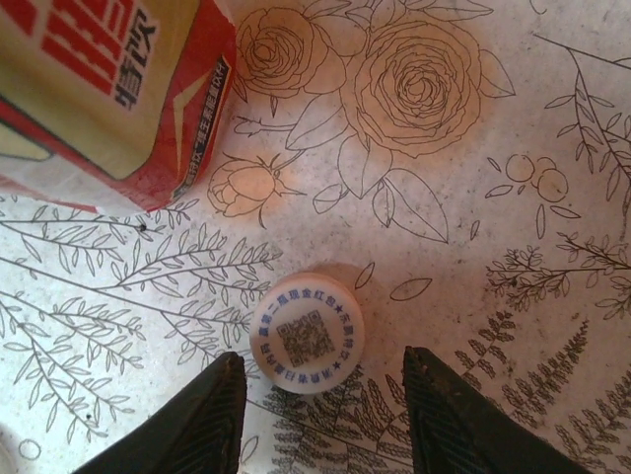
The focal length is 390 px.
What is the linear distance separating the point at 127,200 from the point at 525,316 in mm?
108

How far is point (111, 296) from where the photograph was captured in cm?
10.9

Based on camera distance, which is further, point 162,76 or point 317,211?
point 317,211

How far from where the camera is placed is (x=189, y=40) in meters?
0.075

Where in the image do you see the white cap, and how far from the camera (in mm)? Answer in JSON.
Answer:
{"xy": [308, 333], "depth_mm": 96}

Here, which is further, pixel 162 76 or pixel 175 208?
pixel 175 208

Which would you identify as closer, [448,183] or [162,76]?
[162,76]

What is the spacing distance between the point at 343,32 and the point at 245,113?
3.6 cm

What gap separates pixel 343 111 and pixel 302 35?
2.5 centimetres

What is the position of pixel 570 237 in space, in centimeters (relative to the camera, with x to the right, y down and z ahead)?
(7.2, -0.1, 10.8)

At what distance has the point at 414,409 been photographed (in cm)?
8.8

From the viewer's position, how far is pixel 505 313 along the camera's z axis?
4.24 inches

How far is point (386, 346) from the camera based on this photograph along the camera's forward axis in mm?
108

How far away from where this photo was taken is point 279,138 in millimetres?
109

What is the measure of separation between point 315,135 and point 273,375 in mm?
66

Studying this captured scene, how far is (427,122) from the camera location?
0.109 metres

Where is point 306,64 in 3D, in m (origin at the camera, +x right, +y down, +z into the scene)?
(-0.003, -0.050, 0.109)

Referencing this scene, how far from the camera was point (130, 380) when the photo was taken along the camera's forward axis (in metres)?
0.108
